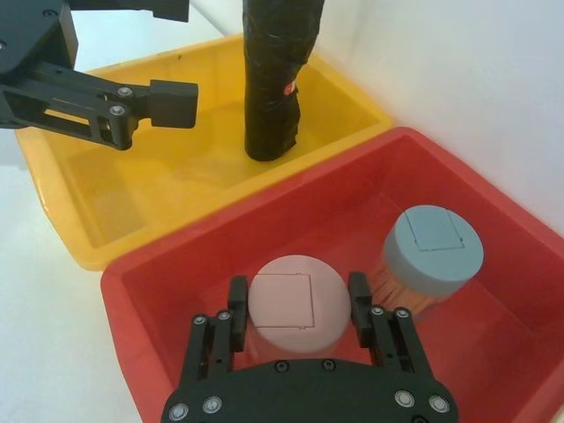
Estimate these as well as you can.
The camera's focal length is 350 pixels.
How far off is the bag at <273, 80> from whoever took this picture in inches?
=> 9.2
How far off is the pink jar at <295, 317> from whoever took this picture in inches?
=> 6.1
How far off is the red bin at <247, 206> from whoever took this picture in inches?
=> 8.2
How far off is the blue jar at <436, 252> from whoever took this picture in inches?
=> 7.0
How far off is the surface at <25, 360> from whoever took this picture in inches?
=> 8.6
